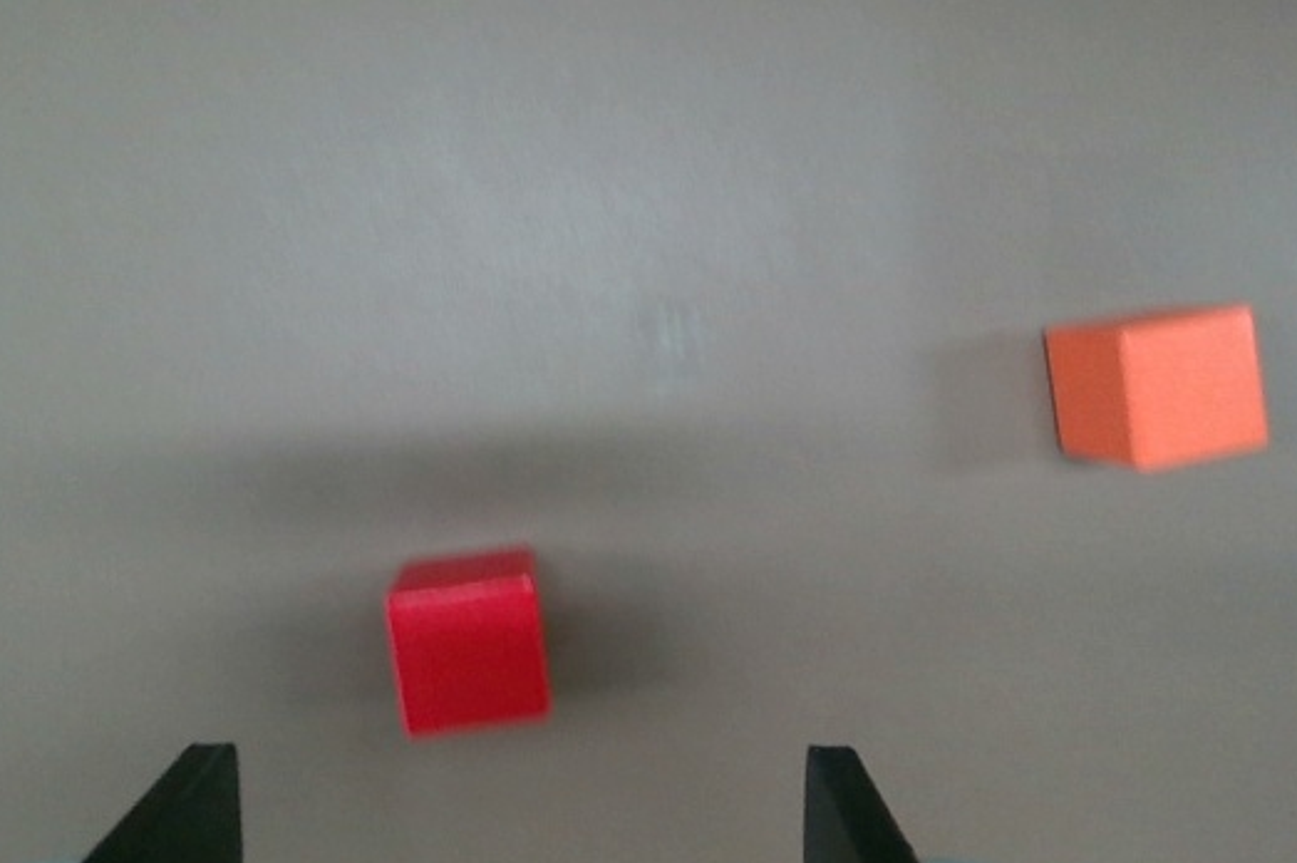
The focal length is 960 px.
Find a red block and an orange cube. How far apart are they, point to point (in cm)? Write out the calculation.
Red block: at (460, 611), depth ~ 31.7 cm
Orange cube: at (1154, 393), depth ~ 32.9 cm
Gap across the image ~ 24.8 cm
Depth gap = 32.9 - 31.7 = 1.2 cm
Straight-line distance = sqrt(gap across the image**2 + depth gap**2) = sqrt(24.8**2 + 1.2**2) = 24.8 cm
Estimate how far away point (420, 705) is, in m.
0.317
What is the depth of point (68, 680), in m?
0.353
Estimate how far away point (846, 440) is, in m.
0.371
